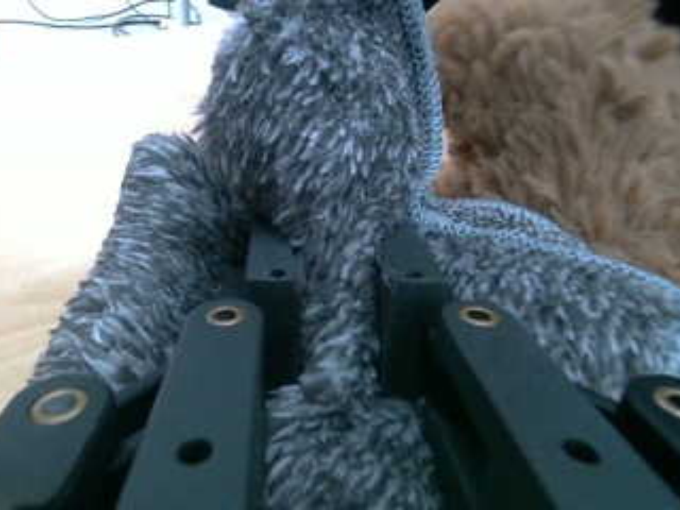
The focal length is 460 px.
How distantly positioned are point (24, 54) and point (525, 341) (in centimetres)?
44.4

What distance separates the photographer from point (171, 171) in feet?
0.38

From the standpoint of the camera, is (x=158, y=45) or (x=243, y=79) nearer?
(x=243, y=79)

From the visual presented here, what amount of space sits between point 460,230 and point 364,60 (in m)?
0.05

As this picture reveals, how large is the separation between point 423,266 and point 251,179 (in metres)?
0.04

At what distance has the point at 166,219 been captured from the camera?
0.11 m

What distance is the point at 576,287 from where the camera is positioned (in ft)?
0.34

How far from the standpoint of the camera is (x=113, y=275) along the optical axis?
0.09m

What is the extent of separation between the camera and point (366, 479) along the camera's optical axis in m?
0.08

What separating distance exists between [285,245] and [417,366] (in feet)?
0.12

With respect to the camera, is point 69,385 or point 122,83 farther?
point 122,83

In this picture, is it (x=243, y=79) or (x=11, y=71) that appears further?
(x=11, y=71)

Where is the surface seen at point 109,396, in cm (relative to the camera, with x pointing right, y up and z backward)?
(-3.2, -1.9, -6.1)

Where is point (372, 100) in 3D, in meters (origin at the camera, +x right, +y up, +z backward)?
(0.007, 0.033, -0.100)

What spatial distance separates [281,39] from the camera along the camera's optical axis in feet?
0.32

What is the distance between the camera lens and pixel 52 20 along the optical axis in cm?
163.1

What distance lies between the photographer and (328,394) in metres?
0.08
